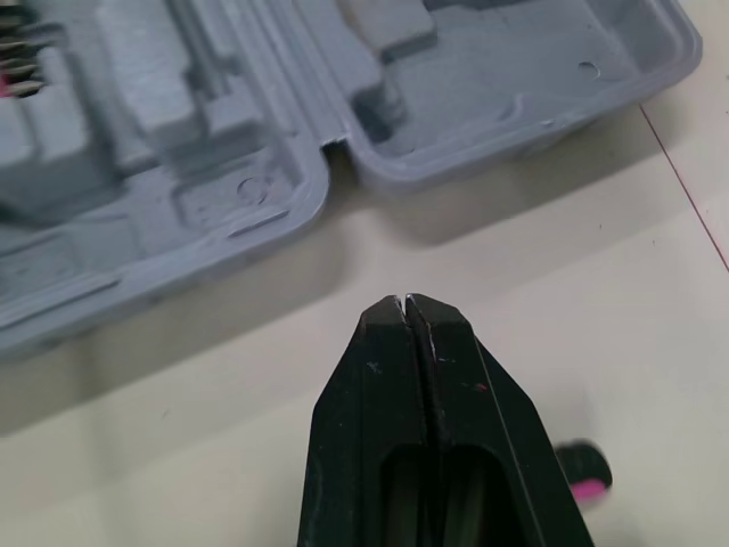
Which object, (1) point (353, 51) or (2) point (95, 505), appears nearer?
(2) point (95, 505)

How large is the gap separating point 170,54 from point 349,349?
0.104m

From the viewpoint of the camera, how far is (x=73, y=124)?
0.118 metres

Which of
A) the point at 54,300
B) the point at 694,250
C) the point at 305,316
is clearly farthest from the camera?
the point at 694,250

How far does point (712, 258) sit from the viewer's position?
0.487 feet

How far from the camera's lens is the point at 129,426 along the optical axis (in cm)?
11.4

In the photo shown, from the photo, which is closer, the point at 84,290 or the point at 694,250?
the point at 84,290

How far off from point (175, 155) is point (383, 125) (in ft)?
0.208

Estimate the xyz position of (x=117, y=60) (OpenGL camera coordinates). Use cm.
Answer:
(-6.9, 5.9, -12.2)

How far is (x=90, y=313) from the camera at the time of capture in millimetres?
102

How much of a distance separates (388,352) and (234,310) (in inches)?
2.68

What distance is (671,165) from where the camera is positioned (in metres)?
0.157

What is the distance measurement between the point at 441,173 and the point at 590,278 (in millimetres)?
61

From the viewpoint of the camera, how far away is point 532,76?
158 mm

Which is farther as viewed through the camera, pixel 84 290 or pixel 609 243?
pixel 609 243

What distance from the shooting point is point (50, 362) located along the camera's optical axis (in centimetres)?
11.5

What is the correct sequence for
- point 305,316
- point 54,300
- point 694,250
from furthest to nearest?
point 694,250, point 305,316, point 54,300

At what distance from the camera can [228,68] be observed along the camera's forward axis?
0.439 ft

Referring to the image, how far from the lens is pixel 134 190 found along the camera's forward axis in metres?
0.128

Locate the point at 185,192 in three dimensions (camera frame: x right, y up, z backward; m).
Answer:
(-0.054, 0.024, -0.132)

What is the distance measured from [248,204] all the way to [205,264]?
0.099 ft

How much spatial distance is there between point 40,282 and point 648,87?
18.6cm

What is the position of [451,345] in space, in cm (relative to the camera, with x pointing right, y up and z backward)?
(1.3, -1.1, -6.9)
